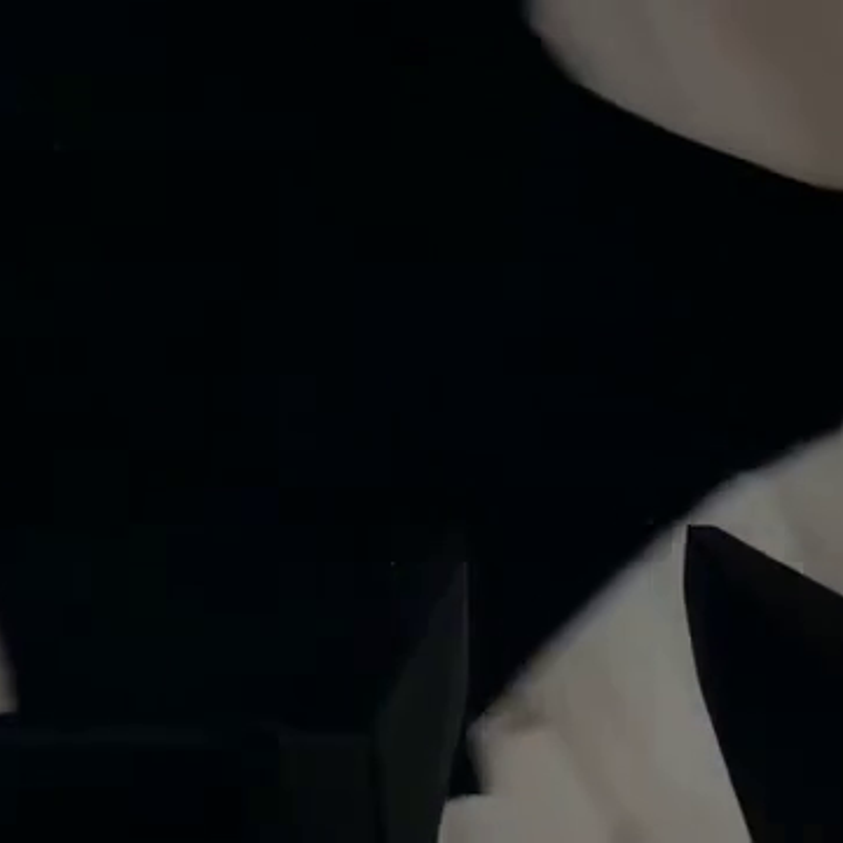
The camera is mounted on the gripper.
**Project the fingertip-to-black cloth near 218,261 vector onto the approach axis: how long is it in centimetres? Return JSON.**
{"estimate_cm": 19.6}

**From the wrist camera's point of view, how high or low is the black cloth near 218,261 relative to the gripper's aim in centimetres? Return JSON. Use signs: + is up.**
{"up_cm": 1.3}

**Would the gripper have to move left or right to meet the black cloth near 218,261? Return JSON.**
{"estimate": "left"}

